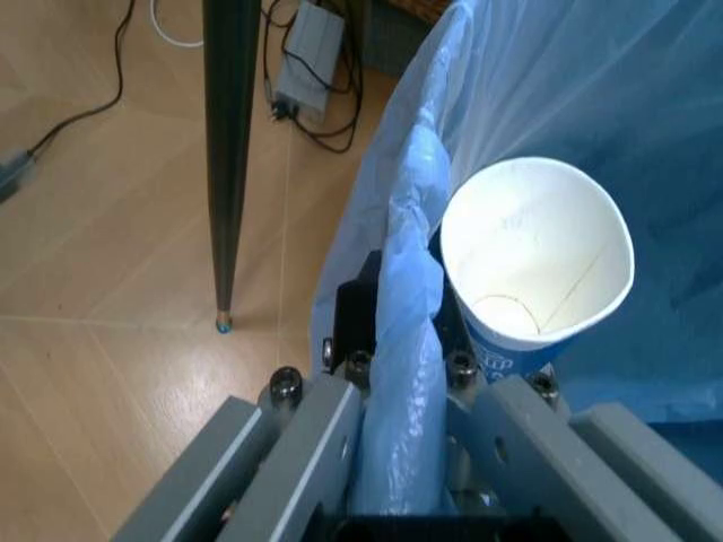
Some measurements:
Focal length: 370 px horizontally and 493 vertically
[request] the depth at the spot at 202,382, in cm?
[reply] Somewhere near 76.9cm.
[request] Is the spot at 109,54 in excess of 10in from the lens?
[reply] yes
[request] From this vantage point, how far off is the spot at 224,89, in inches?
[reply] 13.2in.
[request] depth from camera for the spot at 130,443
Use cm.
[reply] The spot at 130,443 sits about 71.2cm away.
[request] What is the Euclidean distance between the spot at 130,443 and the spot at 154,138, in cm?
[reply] I'd say 52.3cm.
